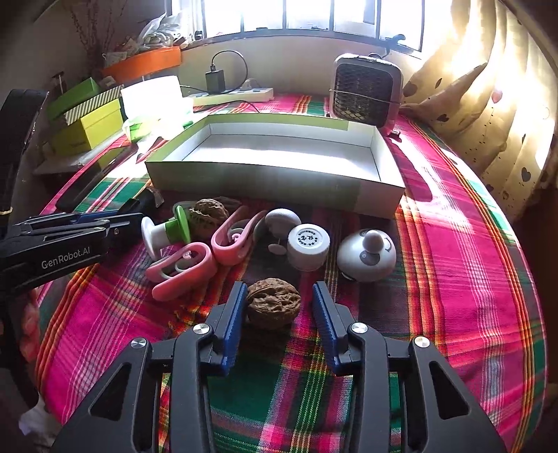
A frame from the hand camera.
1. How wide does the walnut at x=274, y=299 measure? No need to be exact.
3 cm
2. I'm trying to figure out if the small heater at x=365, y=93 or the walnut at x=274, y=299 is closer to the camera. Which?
the walnut
